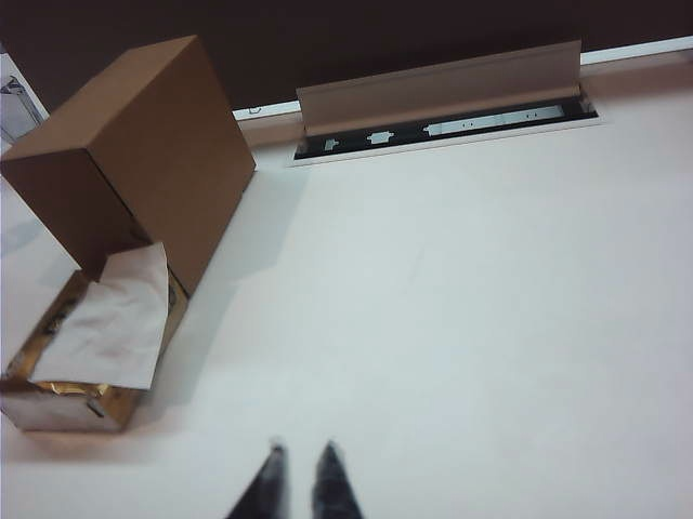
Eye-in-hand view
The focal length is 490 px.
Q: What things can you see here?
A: I can see a large brown box, a smaller open box with a white sheet on it, a white tabletop, a dark slotted panel with a raised flap at the back, and the dark tips of a gripper.
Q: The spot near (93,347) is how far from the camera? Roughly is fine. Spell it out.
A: Thirty-eight centimetres.
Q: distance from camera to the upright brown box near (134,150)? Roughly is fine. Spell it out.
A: Forty-three centimetres.
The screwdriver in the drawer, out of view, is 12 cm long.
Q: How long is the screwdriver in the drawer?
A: The screwdriver in the drawer is 12 cm long.
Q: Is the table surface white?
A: Yes, it's white.
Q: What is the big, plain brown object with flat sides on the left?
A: It is a cardboard box.
